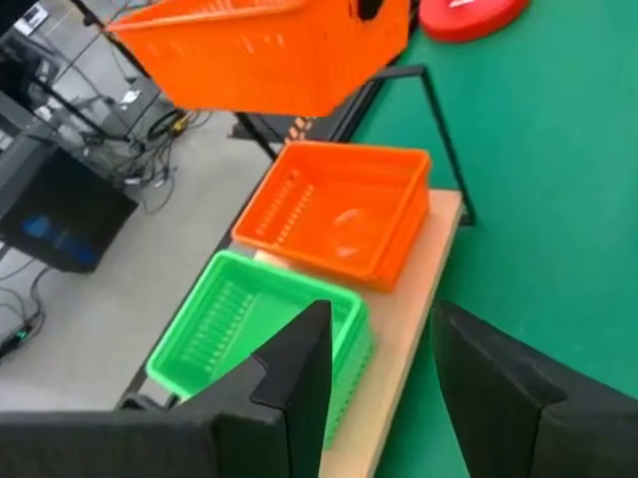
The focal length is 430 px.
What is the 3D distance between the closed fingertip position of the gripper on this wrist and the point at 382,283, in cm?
23.1

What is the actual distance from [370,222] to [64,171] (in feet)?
7.076

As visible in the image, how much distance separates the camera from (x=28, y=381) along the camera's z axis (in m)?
2.041

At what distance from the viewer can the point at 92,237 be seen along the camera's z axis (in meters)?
2.261

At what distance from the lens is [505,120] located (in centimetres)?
45.3

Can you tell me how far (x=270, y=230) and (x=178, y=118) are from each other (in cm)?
249.6

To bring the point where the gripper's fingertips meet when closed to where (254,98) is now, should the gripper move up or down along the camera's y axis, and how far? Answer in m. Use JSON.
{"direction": "up", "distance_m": 0.093}

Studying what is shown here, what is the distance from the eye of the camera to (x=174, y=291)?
1.891m

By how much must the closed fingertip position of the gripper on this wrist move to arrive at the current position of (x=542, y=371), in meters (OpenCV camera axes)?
(0.017, 0.000, -0.045)

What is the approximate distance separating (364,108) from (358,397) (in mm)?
386

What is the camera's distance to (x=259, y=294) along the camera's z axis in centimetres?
39.8

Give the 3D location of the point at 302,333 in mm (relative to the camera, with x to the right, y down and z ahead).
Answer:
(-3, 18, 82)

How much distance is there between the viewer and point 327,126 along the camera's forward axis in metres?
0.570

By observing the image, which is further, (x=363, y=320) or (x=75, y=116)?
(x=75, y=116)

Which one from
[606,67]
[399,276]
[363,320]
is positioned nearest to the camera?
[363,320]

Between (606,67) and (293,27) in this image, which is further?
(606,67)

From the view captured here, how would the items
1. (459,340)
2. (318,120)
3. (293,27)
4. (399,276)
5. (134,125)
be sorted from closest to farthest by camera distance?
(459,340)
(293,27)
(399,276)
(318,120)
(134,125)

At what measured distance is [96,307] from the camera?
2.098 m

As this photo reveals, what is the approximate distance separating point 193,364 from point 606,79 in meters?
0.484

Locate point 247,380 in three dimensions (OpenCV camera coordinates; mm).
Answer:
(-10, 21, 64)

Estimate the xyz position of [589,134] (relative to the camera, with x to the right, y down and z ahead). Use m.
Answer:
(0.260, -0.100, 0.395)

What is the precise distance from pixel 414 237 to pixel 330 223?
0.092 metres

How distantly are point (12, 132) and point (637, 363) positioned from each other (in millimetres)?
2739

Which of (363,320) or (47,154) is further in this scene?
(47,154)

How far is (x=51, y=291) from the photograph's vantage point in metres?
2.373

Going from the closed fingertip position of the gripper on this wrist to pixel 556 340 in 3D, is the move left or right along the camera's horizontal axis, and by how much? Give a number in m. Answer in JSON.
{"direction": "right", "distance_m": 0.164}

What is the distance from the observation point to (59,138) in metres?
2.216
